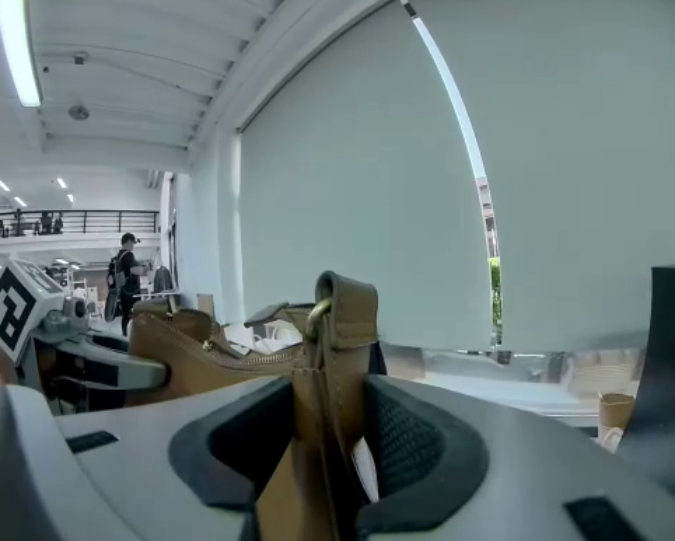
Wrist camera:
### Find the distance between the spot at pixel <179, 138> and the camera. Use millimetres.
2032 mm or so.

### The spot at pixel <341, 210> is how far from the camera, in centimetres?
Maybe 106 cm.

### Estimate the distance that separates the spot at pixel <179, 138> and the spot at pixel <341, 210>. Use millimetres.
My estimate is 2612 mm.

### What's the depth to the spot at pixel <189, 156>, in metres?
It's about 2.27 m away.

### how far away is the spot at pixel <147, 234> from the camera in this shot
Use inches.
The depth is 234 in.

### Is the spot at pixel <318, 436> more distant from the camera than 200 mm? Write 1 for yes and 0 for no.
0

